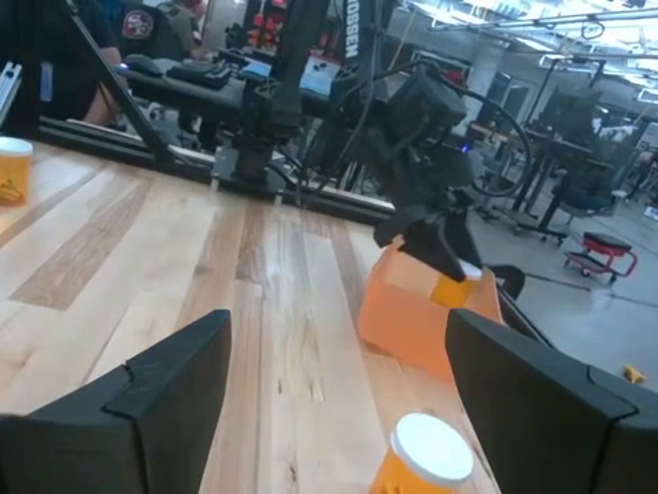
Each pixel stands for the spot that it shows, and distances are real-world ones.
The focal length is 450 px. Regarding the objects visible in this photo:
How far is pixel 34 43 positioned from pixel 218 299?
504 mm

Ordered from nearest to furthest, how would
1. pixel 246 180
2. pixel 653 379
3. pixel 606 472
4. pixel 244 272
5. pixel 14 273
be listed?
pixel 606 472 → pixel 14 273 → pixel 244 272 → pixel 246 180 → pixel 653 379

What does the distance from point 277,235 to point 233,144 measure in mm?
207

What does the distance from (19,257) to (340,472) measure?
34.2cm

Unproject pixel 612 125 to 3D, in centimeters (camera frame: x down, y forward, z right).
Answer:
(-121.0, 462.7, 281.1)

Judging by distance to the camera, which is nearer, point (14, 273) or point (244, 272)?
point (14, 273)

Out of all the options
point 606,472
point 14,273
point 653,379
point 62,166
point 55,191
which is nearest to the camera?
point 606,472

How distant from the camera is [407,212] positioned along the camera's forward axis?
0.471 metres

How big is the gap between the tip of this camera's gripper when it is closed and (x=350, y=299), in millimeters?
418

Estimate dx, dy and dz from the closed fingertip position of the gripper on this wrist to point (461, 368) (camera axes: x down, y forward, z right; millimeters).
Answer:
(8, -10, 26)

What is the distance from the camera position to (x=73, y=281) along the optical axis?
1.267 ft

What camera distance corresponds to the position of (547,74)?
4508 millimetres

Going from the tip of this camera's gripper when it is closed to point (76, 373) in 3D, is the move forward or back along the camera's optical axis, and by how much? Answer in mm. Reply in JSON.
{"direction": "forward", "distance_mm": 188}

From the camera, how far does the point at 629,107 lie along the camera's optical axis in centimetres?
461.2

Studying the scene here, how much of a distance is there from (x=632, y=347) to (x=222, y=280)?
3889mm

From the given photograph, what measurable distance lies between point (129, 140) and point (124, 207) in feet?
0.796

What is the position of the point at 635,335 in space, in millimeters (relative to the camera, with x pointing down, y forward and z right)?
(704, 3697, 2427)

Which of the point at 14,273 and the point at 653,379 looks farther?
the point at 653,379

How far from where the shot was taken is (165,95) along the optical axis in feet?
3.766

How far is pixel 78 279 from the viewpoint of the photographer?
15.48 inches

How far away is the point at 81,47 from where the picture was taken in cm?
62.3

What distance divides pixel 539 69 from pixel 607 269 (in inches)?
80.98

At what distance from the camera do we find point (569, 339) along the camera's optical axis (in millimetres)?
3275

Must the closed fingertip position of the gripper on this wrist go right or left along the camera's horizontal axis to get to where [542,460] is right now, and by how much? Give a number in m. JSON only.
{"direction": "right", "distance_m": 0.032}

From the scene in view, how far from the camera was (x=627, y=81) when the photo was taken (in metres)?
4.550

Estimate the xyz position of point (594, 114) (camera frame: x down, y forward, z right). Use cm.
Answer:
(-131.0, 458.0, 261.3)

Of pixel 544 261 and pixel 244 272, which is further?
pixel 544 261
